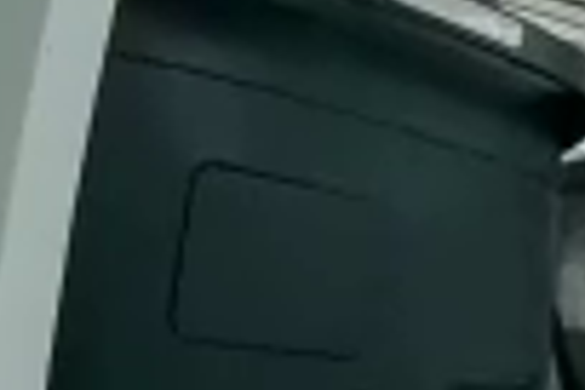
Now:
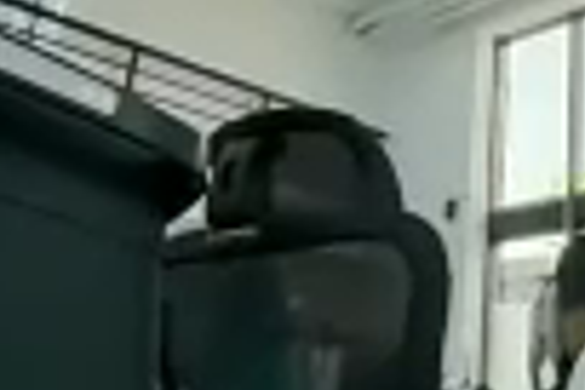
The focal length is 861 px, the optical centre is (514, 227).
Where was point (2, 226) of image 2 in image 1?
[412, 159]
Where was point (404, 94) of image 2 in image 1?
out of view
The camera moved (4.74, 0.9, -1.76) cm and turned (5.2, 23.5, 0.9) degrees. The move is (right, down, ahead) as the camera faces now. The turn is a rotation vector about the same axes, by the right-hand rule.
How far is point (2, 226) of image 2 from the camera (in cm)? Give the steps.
Match in image 1: (412, 159)
Lens distortion: too large to triangulate
Depth ≈ 60.6 cm
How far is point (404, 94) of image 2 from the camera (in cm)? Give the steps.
Match in image 1: out of view, so can't triangulate
Depth ≈ 758.7 cm
